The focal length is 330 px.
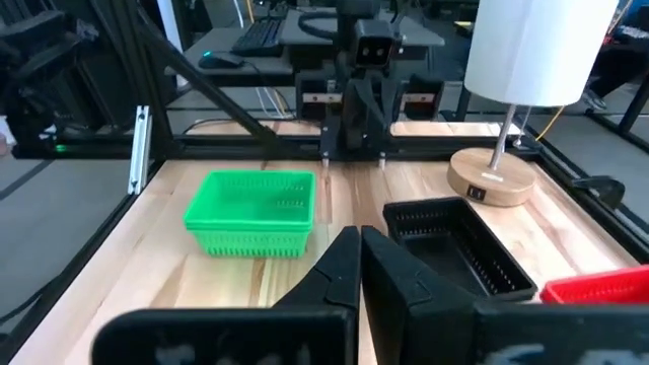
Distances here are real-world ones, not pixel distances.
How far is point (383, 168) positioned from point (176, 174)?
0.372 meters

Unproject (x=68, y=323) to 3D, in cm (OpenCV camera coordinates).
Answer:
(-27.7, 14.8, 34.4)

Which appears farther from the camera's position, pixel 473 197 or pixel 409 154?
pixel 409 154

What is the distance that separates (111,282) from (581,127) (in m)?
3.408

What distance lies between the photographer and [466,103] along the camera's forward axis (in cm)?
263.0

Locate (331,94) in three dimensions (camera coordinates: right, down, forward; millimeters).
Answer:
(0, -108, 403)

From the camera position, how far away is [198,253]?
430mm

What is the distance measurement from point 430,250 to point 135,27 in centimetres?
53.6

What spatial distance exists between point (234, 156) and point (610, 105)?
3686 mm

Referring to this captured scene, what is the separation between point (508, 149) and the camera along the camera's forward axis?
0.654 m

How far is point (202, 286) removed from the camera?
0.388m

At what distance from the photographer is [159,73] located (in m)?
0.544

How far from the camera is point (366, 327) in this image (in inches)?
13.78

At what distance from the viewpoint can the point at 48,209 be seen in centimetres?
168.6

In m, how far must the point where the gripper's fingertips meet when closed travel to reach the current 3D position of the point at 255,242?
0.316

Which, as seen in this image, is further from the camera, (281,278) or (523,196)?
(523,196)

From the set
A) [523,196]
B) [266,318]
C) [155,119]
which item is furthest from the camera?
[155,119]

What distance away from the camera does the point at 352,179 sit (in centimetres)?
57.7

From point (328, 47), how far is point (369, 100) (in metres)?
0.565

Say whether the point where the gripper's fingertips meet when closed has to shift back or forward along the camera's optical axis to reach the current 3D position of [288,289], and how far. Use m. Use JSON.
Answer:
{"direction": "forward", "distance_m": 0.279}

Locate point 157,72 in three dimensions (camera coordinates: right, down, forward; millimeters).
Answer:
(-287, -184, 542)

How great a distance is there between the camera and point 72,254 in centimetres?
42.2

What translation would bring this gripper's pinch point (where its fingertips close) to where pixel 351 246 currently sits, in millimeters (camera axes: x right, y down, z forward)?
(-5, -2, -24)

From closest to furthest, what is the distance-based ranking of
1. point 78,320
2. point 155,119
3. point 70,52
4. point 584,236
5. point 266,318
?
point 266,318
point 78,320
point 584,236
point 155,119
point 70,52

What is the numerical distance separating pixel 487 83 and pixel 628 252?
30.1 centimetres

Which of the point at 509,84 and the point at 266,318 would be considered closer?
the point at 266,318

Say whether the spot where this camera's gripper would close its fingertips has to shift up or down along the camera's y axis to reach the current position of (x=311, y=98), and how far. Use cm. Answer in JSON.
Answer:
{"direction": "up", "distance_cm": 12.2}
